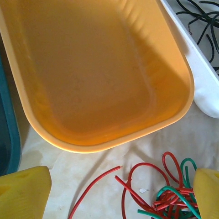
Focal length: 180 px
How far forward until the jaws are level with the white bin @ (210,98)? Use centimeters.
14.0 centimetres along the approach axis.
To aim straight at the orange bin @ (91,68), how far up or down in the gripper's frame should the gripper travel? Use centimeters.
A correction of 2.1 centimetres up.
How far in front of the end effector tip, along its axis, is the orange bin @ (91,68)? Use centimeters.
That'd be 15.6 centimetres.
